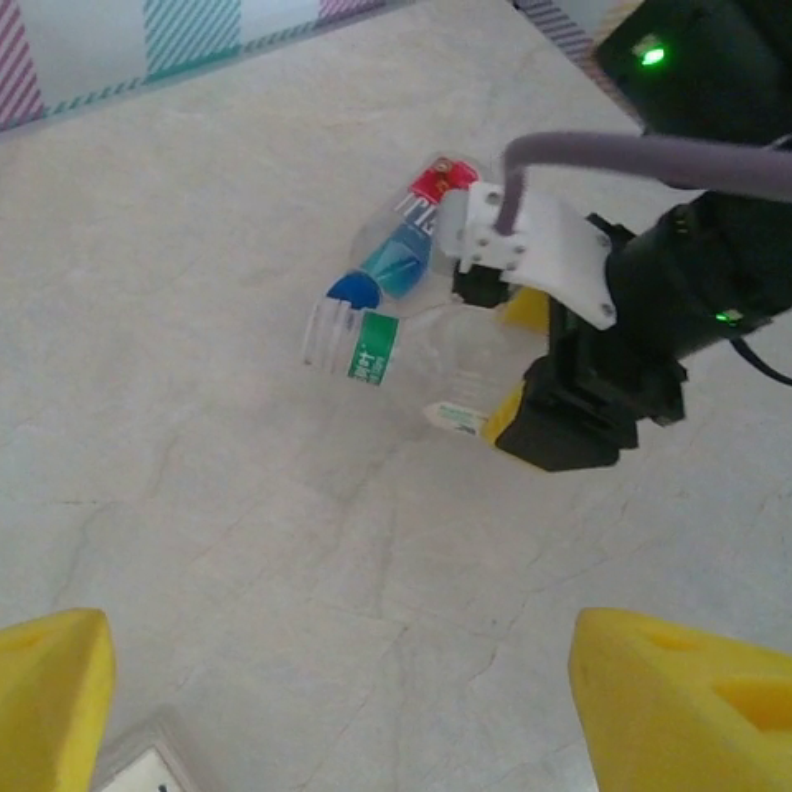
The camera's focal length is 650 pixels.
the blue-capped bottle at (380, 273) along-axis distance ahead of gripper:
0.362 m.
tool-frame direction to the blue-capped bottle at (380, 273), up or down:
Down.
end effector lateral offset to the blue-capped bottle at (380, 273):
0.029 m to the right.
